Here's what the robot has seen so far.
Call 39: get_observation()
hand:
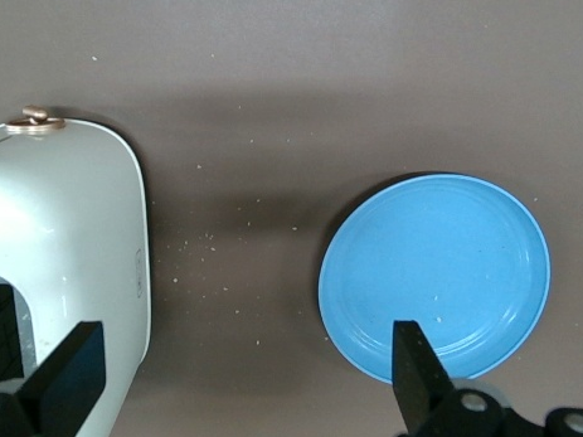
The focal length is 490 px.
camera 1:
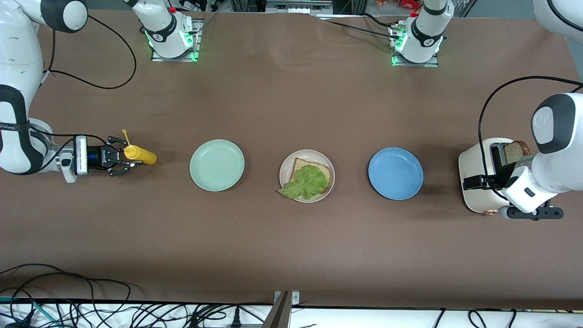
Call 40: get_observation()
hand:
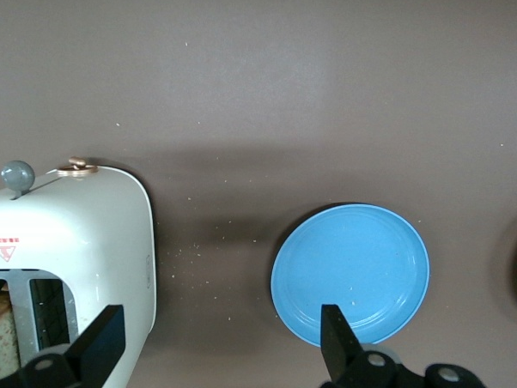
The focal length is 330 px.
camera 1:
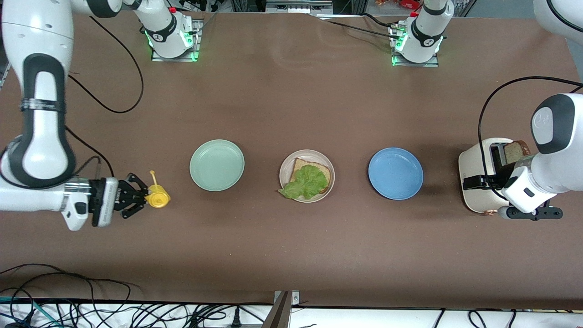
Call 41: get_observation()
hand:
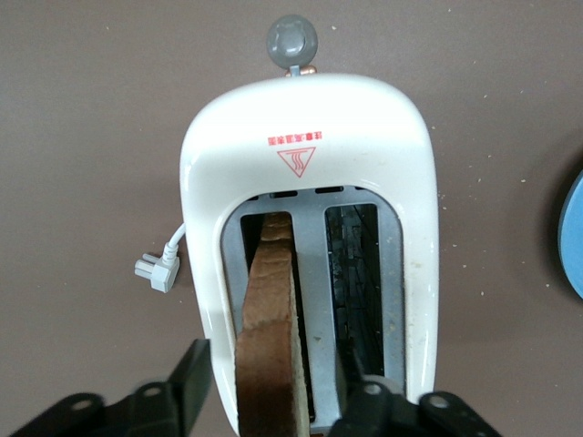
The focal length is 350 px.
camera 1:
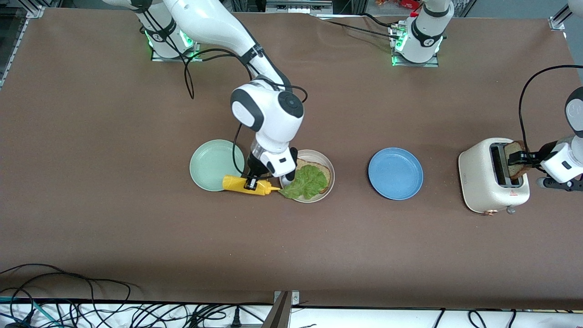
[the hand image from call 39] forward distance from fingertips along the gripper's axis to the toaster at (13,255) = 8.4 cm
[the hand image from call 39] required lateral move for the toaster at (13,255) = Left
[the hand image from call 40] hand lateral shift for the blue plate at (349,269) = 14.4 cm to the right
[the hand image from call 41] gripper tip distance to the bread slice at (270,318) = 4.3 cm
